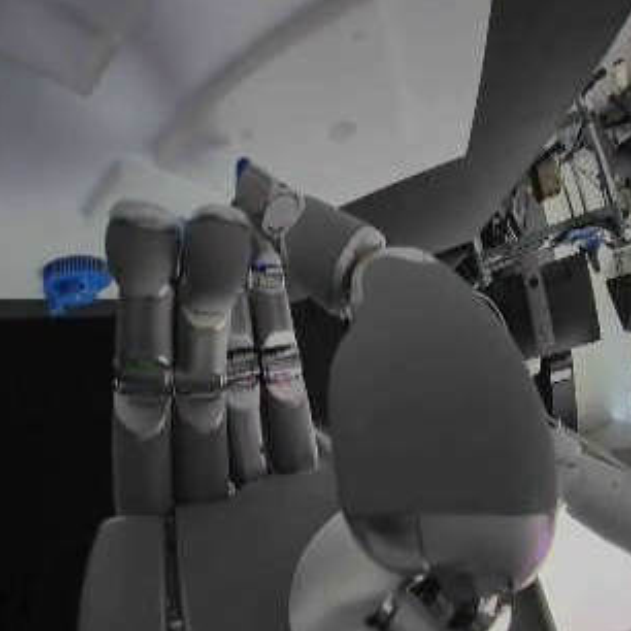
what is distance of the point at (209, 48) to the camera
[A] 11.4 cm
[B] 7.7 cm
[B] 7.7 cm
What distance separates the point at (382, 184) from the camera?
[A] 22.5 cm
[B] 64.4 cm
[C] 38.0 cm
[A] 22.5 cm
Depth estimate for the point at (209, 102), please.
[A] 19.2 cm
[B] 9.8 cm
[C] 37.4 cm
[B] 9.8 cm
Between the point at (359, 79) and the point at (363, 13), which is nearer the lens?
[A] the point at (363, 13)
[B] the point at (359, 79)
[A] the point at (363, 13)
